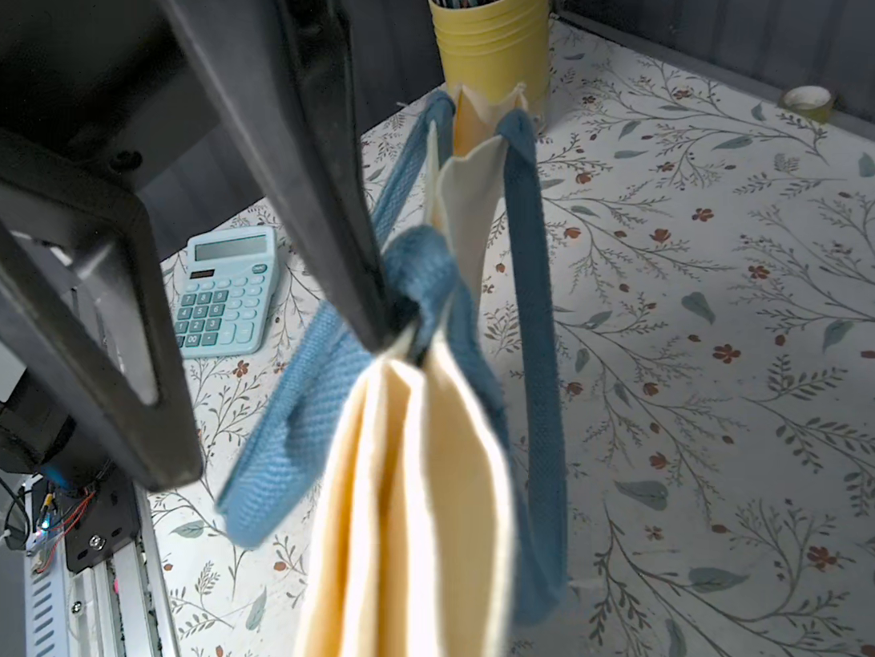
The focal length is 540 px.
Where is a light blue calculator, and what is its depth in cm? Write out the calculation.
Position in the image: (233, 258)
Edges: (226, 229), (226, 356)
Apparent size = 356 - 229 = 127 px
Real size ≈ 14.8 cm
Depth = focal length × real size / apparent size = 540 × 14.8 / 127 = 62.9 cm
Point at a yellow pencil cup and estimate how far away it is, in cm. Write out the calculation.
Position in the image: (495, 38)
Edges: (438, 48), (548, 46)
Apparent size = √((548 - 438)² + (48 - 46)²) = 110 px
Real size ≈ 10.8 cm
Depth = focal length × real size / apparent size = 540 × 10.8 / 110 = 53.0 cm
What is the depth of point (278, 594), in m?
0.414
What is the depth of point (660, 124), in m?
0.556
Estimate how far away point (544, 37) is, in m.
0.533
